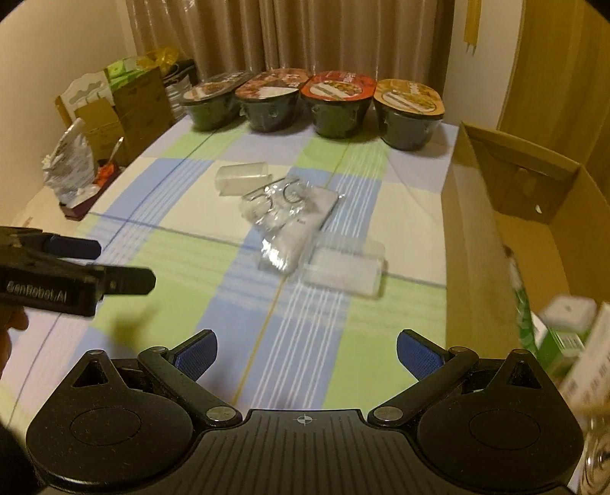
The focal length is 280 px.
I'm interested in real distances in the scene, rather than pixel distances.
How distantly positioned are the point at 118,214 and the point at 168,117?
1.104m

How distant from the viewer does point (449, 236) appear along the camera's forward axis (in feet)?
1.013

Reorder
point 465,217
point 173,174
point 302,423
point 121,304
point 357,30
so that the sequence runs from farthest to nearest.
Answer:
point 357,30, point 173,174, point 121,304, point 465,217, point 302,423

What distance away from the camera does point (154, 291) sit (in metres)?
0.307

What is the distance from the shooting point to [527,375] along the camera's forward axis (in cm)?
6.4

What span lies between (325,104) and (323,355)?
0.386 meters

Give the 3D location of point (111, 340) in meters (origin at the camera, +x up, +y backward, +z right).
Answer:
(-0.087, -0.265, -0.221)

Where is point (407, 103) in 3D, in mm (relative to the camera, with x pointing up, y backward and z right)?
(273, -405, 176)

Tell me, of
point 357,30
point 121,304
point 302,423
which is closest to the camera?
point 302,423

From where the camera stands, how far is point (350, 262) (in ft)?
1.046

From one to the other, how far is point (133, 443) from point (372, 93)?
53.7 cm

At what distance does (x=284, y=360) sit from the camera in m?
0.253

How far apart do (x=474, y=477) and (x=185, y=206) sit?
1.436 feet

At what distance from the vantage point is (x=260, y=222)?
35.0 centimetres

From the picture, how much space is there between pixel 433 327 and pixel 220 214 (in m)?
0.304

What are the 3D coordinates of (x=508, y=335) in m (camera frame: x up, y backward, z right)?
(-0.038, -0.121, 0.110)

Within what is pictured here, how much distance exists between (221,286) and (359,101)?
0.363m

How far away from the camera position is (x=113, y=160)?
3.123ft

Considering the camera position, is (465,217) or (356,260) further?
(356,260)

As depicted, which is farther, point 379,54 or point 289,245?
point 379,54

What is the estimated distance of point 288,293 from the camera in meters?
0.298

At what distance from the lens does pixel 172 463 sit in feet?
0.131

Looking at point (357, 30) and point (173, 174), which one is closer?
point (173, 174)
